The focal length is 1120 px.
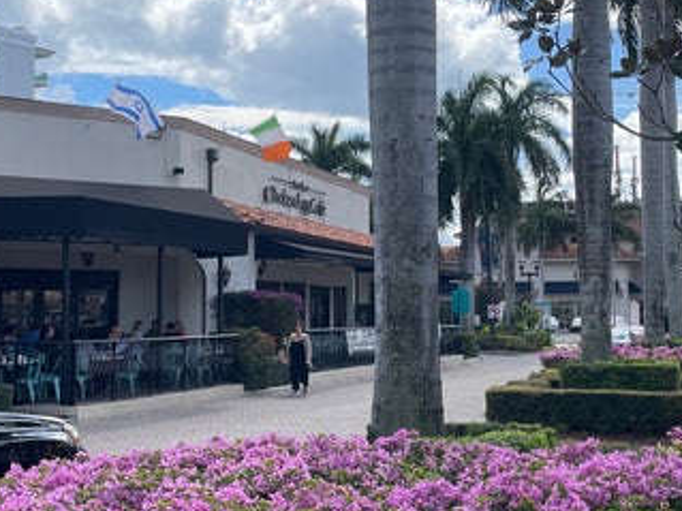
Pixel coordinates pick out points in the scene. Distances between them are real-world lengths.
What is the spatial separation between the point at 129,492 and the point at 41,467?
81 cm

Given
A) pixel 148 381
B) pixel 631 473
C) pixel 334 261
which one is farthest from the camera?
pixel 334 261

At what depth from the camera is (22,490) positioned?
196 inches

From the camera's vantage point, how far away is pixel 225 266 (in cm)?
2633

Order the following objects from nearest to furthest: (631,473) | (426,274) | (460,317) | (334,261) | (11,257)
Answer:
(631,473) < (426,274) < (11,257) < (334,261) < (460,317)

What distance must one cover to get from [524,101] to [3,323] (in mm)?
26178

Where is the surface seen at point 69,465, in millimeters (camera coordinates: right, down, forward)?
(-1353, 1044, 5577)

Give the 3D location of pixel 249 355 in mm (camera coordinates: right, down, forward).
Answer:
(-1892, 2068, 23045)

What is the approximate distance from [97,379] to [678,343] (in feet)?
38.3

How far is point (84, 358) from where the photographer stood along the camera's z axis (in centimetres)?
1847

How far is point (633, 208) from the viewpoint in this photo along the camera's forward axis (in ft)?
245

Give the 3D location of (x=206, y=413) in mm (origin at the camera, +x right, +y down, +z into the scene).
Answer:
(-2281, 2680, 18966)

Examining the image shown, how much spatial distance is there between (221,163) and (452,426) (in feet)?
60.6

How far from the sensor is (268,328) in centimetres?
2531

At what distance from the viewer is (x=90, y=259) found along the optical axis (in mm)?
24422

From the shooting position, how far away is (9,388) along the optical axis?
15998mm

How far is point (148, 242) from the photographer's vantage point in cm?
1933

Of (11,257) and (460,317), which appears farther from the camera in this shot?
(460,317)

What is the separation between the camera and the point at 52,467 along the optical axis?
5.50m

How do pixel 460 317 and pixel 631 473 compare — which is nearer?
pixel 631 473

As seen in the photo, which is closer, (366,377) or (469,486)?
(469,486)

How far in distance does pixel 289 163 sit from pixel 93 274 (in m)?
8.46

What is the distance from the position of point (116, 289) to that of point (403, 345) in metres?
18.9
